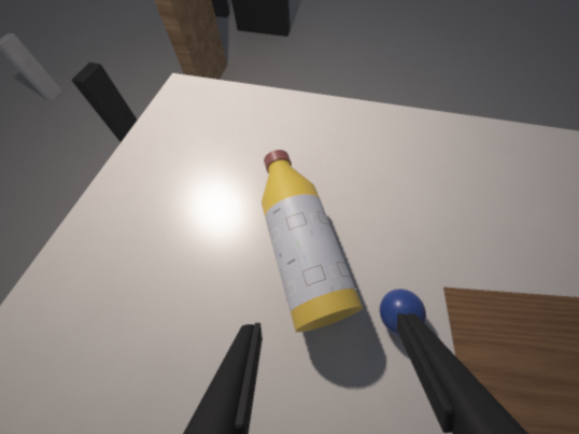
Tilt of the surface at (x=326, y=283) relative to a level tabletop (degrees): 7 deg
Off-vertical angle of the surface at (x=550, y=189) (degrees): 90 deg
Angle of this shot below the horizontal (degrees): 62 deg
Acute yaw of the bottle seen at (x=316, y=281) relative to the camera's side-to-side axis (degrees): 74 deg
